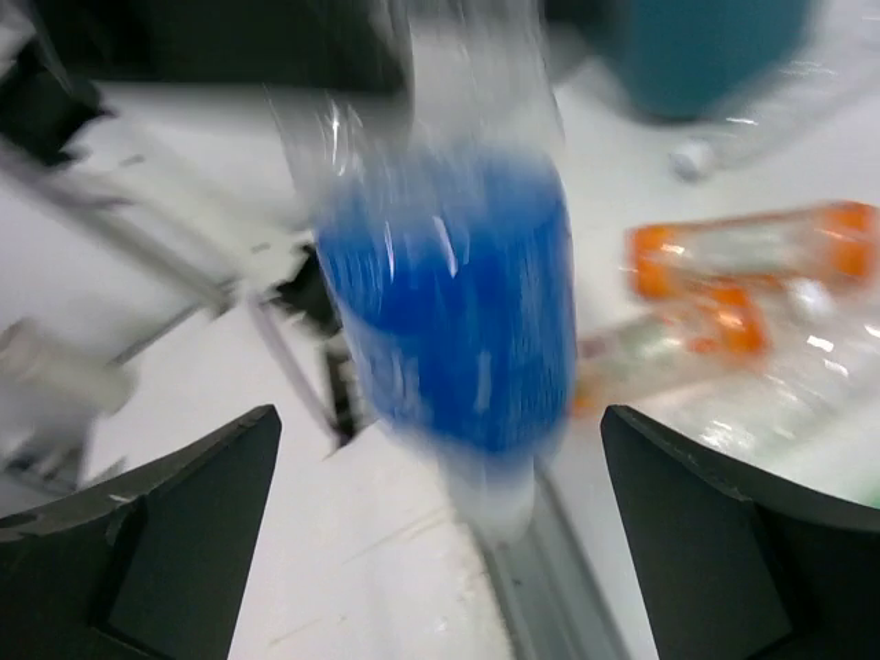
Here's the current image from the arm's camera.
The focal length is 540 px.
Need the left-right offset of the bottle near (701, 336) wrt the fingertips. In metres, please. 0.191 m to the right
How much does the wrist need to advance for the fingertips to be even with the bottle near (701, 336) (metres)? roughly 0.179 m
